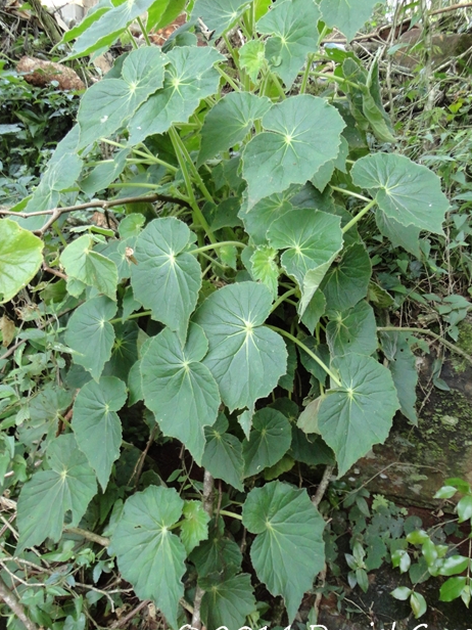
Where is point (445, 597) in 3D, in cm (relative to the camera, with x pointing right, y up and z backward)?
(44, -59, -91)

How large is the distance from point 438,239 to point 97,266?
1157mm

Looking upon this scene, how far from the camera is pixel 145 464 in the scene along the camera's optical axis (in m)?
1.15

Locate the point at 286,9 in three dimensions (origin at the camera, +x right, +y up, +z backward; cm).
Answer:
(10, 61, -85)

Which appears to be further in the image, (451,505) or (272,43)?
(451,505)

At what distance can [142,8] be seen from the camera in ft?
2.74

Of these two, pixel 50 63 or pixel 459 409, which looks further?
pixel 50 63

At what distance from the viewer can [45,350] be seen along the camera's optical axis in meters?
1.10

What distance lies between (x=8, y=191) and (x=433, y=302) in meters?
1.48

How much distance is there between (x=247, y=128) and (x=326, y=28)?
10.9 inches

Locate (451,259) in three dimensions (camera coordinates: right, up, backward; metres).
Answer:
(0.74, 0.19, -1.47)

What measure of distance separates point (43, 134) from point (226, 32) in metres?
1.23

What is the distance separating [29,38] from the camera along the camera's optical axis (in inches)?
87.8

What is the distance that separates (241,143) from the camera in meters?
1.08

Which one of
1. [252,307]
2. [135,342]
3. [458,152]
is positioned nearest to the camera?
[252,307]

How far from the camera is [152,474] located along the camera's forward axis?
1070 mm

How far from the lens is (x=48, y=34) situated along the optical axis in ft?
7.34

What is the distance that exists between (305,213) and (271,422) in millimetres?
444

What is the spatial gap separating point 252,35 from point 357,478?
1184 mm

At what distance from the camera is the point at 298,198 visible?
963 millimetres

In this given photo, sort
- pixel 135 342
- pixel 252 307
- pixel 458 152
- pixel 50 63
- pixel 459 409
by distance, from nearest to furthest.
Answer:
pixel 252 307 < pixel 135 342 < pixel 459 409 < pixel 458 152 < pixel 50 63

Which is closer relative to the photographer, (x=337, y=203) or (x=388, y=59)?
(x=337, y=203)

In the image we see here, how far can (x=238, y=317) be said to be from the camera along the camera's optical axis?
82 centimetres
